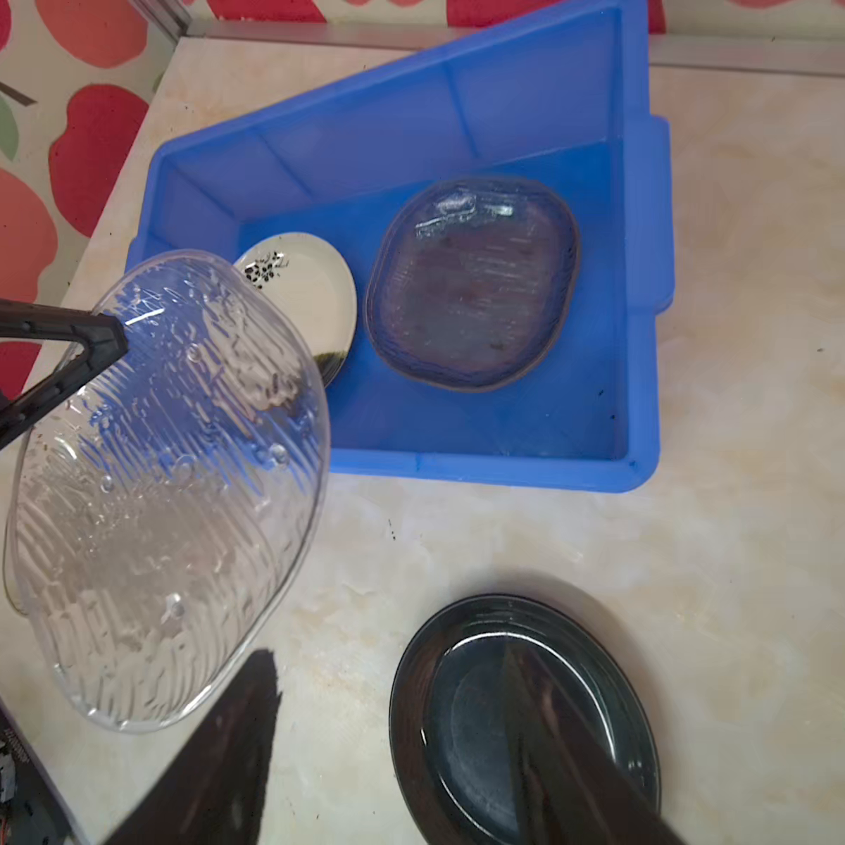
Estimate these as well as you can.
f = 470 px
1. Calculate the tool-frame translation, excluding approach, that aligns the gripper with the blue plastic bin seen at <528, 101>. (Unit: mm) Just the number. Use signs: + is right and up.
(+95, +114)
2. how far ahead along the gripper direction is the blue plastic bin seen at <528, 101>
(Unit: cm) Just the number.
29.2
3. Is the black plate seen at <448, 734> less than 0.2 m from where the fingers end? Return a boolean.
false
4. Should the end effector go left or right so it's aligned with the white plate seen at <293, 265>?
left
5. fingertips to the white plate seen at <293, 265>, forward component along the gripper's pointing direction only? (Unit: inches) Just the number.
14.1
